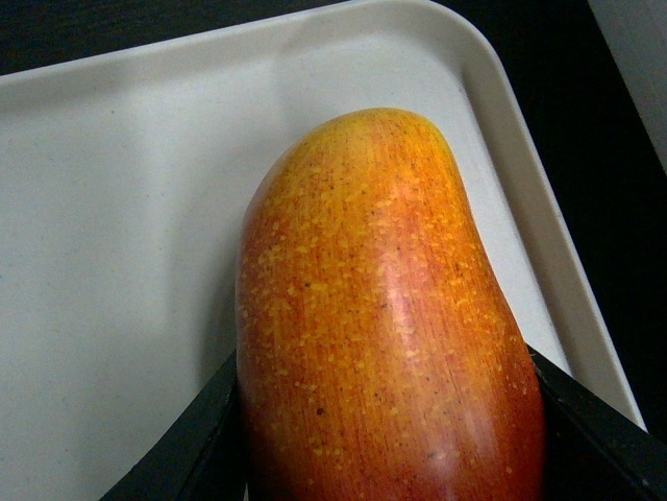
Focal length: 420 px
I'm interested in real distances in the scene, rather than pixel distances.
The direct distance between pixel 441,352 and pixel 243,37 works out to 11 cm.
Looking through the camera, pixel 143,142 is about 12 cm away.
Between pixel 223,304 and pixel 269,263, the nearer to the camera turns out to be pixel 269,263.
